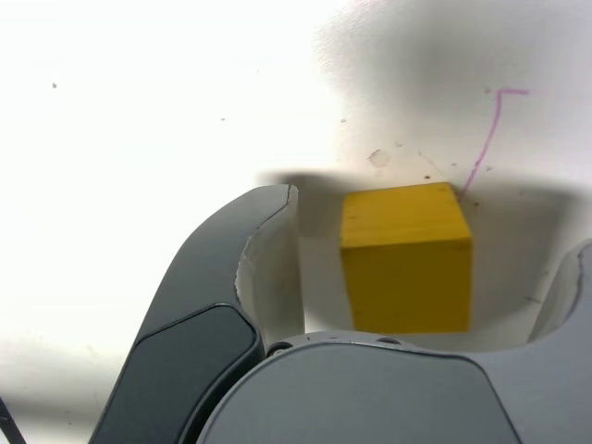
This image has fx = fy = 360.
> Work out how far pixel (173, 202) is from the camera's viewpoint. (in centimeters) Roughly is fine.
17 centimeters
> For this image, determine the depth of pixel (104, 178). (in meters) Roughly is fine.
0.17 meters
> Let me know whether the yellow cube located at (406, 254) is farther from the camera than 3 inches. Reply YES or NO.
YES
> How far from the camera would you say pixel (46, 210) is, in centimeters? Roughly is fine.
18 centimeters
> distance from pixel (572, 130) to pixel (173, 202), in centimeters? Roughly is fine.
16 centimeters
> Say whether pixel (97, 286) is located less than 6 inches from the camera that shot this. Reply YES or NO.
NO
